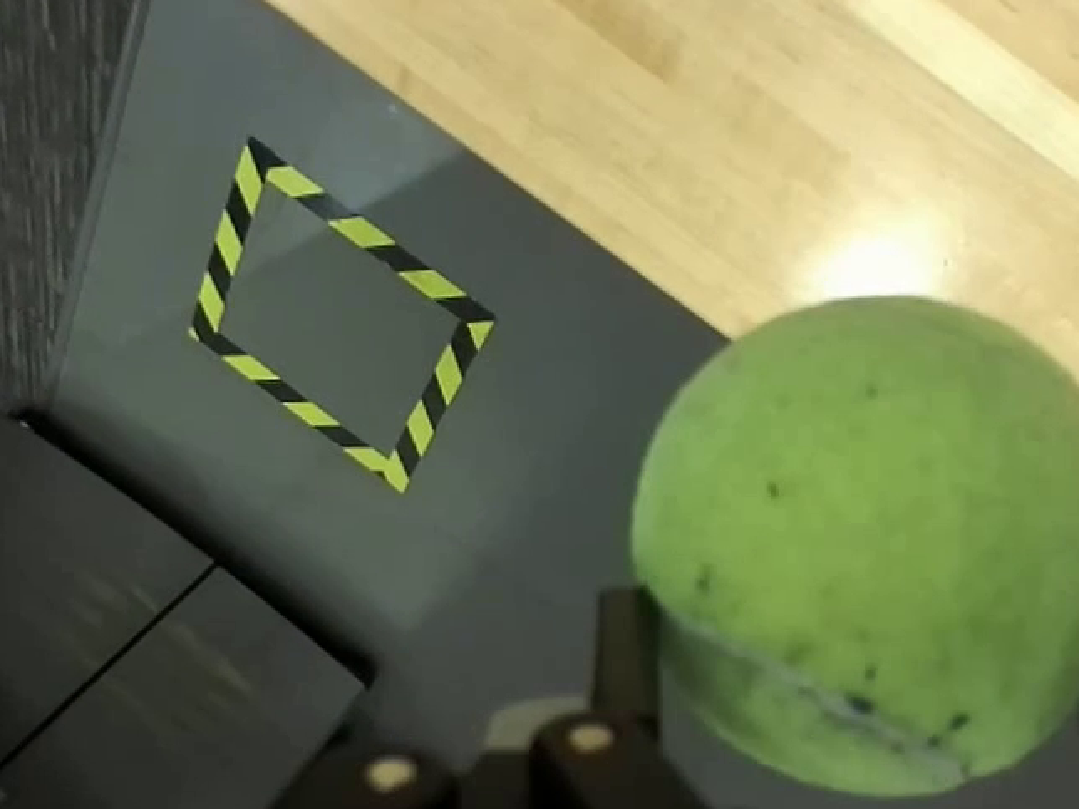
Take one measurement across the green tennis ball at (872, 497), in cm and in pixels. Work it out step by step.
Actual span ≈ 6.1 cm
Endpoints: (813, 308), (962, 781)
Span in pixels = sqrt((962 - 813)^2 + (781 - 308)^2) = 496 px
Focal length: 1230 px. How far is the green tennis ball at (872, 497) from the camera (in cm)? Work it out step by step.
Distance from the camera = focal length * actual span / span in pixels = 1230 * 6.1 / 496 = 15.1 cm
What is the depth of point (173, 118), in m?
1.932
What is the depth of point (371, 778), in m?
0.110
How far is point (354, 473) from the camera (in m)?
2.231
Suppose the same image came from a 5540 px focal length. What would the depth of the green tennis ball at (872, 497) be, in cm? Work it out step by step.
Distance from the camera = focal length * actual span / span in pixels = 5540 * 6.1 / 496 = 68.1 cm
